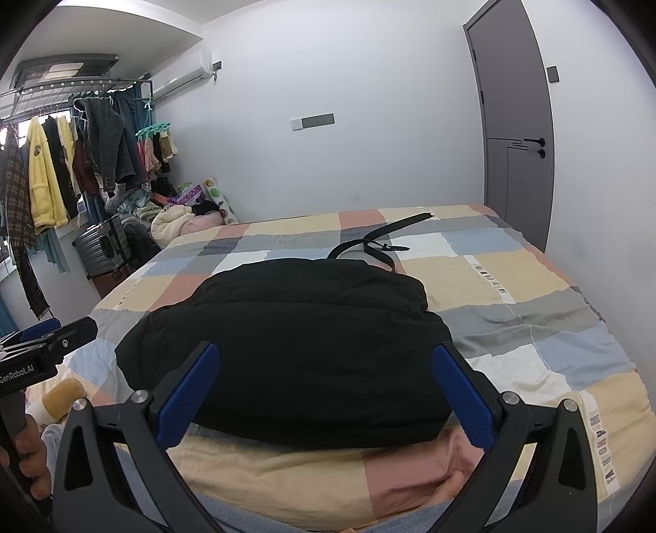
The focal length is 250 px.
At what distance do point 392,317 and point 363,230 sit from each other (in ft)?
2.111

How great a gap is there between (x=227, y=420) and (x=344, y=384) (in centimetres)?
15.4

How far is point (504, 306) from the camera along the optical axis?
0.440 meters

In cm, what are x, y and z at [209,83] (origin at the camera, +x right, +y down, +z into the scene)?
(-103.7, -166.8, 161.0)

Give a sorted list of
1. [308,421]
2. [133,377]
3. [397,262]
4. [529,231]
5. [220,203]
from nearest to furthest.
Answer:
[308,421] → [133,377] → [397,262] → [529,231] → [220,203]

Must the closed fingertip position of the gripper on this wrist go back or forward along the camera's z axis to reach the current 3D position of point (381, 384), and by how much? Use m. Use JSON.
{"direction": "forward", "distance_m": 0.127}

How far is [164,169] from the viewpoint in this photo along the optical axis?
187.0 centimetres

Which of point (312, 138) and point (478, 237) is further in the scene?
point (312, 138)

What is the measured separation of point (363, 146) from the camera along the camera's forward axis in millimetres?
1779

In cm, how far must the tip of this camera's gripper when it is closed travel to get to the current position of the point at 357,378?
16.1

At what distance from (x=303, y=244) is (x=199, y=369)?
83.6 centimetres

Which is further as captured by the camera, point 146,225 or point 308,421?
point 146,225

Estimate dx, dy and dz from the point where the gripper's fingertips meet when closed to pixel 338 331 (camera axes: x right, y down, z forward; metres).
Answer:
(0.015, 0.038, 0.169)

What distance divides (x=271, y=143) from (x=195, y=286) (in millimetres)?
1560

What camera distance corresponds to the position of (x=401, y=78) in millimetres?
1443

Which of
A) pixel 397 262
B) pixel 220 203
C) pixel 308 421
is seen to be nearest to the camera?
pixel 308 421

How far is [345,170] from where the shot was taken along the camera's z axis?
6.217 feet

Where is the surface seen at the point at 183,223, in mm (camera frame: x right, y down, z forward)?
(-1192, -391, 1848)

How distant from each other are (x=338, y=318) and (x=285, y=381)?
0.335ft

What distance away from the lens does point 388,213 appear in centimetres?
106.4

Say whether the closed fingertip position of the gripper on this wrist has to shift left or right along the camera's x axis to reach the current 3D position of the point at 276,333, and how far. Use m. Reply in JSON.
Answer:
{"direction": "left", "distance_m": 0.059}

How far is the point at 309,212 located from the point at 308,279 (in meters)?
1.798

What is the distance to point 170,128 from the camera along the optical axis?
1828 millimetres

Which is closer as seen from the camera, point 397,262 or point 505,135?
point 397,262

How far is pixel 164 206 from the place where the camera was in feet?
6.177

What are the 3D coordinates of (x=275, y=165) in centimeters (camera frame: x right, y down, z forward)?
(-41.4, -87.0, 194.9)

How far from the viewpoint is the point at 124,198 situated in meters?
1.664
